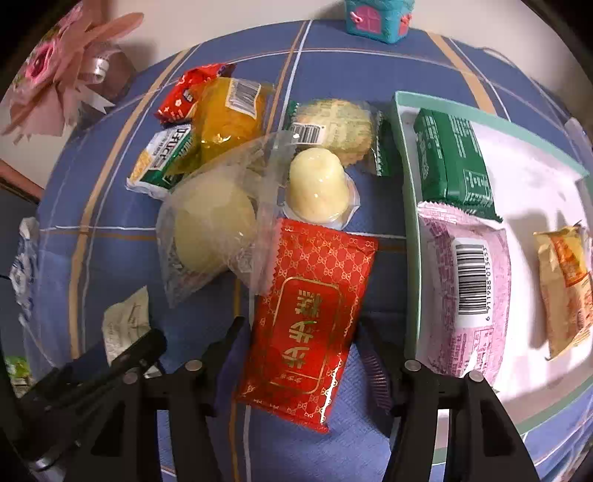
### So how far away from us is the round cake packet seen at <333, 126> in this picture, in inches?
4.8

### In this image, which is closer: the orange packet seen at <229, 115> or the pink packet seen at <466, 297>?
pink packet

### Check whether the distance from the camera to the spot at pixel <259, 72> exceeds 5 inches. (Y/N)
Y

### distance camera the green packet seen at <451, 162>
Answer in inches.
3.9

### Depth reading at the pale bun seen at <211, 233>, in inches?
4.0

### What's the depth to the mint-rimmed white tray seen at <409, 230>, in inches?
4.5

